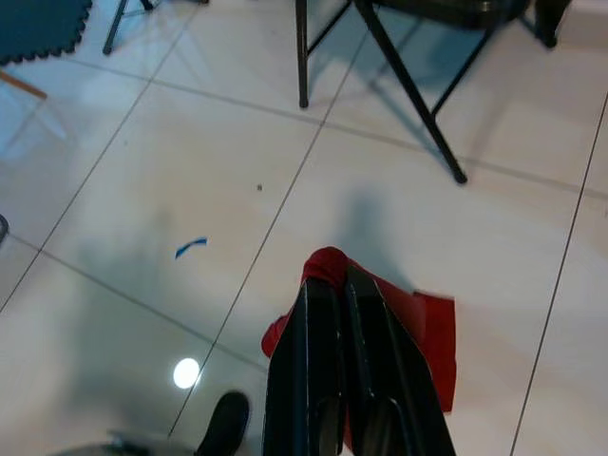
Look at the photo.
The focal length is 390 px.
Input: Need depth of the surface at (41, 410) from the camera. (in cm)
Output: 83.9
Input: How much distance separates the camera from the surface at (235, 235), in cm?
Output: 87.1
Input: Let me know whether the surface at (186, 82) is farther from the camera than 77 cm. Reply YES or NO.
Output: YES
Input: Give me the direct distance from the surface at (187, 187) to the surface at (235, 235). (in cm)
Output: 19.0
